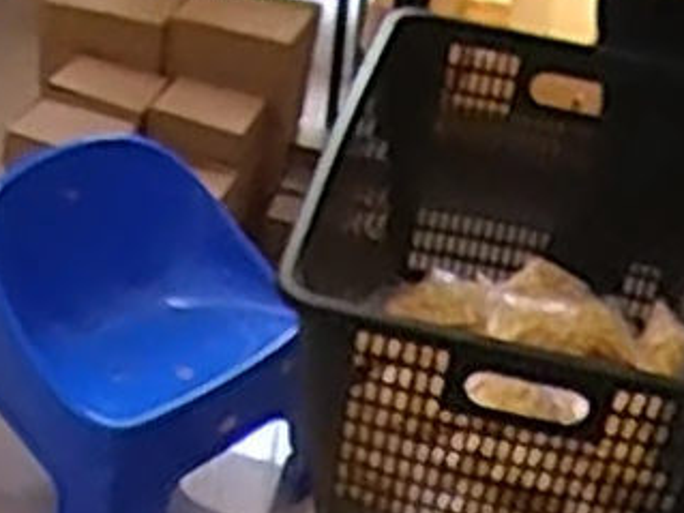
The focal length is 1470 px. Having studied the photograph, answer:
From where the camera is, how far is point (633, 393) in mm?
1111

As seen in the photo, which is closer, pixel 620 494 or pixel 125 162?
pixel 620 494

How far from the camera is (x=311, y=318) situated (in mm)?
1146

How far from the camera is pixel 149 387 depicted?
67.97 inches

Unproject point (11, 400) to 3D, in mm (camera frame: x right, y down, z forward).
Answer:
(-413, 180, 1838)

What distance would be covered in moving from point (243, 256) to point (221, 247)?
47mm

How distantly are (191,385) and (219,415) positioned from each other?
0.05m

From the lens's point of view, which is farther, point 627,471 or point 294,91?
point 294,91

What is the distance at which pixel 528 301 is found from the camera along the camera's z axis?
59.09 inches

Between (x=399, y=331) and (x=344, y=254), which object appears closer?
(x=399, y=331)

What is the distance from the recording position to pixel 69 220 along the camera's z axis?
5.964 ft

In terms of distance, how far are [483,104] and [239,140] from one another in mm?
758

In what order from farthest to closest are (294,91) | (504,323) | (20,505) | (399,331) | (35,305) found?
(294,91) > (20,505) > (35,305) > (504,323) > (399,331)

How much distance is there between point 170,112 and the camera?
2.24 metres

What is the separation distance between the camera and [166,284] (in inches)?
71.29

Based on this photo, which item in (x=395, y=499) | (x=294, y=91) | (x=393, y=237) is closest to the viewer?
(x=395, y=499)

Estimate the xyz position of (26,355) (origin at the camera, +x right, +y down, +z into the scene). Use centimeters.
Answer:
(-38.2, 12.0, 178.1)

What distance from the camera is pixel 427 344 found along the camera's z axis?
112.4 cm

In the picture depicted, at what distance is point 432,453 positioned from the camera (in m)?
1.23

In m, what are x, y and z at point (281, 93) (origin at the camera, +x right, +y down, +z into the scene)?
(-0.095, -0.257, 2.332)

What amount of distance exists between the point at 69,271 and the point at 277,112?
0.62 metres

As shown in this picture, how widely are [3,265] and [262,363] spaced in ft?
1.11

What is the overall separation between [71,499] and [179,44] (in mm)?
773
